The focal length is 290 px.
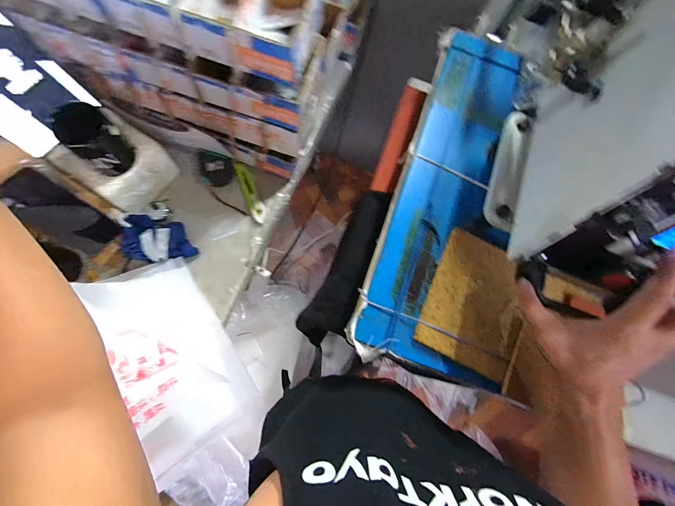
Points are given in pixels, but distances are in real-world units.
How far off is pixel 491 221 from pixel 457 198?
0.278 ft

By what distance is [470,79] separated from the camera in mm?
548

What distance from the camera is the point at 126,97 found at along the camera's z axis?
604mm

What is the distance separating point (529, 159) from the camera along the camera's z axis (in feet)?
1.26

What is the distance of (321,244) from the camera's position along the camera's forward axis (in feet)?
5.00

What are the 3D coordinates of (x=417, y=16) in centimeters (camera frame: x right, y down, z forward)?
(21.6, -63.8, 78.2)

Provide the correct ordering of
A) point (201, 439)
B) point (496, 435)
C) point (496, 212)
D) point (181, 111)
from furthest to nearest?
point (496, 435)
point (181, 111)
point (201, 439)
point (496, 212)

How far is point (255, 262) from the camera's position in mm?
673

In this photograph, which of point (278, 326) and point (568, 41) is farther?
point (278, 326)

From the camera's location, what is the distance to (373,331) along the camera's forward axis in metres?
0.41

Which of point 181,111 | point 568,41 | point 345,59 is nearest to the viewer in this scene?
point 568,41

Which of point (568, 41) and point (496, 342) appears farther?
point (496, 342)

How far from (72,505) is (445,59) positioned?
747 millimetres

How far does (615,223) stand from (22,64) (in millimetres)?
868

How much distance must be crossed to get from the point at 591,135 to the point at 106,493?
1.622 ft

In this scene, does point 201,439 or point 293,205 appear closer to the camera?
point 201,439

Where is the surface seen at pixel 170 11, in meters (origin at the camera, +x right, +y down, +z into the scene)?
(-0.234, -0.340, 0.408)

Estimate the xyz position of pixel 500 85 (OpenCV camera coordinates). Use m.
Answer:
(0.293, -0.300, 0.521)

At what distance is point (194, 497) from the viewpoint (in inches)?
27.89

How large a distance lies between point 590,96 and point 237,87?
1.598 feet

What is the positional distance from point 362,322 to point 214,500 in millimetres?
638

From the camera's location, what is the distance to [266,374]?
0.90 metres

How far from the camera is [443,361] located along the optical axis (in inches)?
16.24
